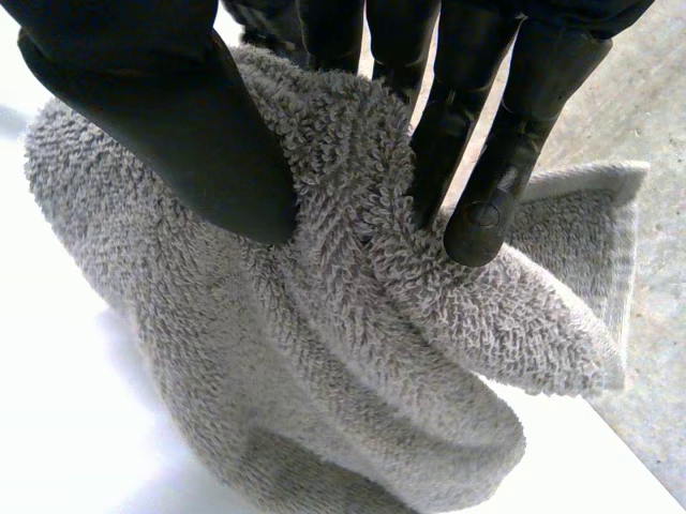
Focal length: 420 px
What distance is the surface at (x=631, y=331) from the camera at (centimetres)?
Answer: 59.7 centimetres
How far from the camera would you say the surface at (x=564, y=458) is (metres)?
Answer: 0.490 metres
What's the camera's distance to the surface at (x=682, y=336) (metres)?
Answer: 0.563 metres
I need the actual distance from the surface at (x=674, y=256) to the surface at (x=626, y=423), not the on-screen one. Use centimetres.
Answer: 24.8 centimetres
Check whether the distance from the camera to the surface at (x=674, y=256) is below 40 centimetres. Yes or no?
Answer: no
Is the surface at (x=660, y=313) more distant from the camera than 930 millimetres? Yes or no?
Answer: no
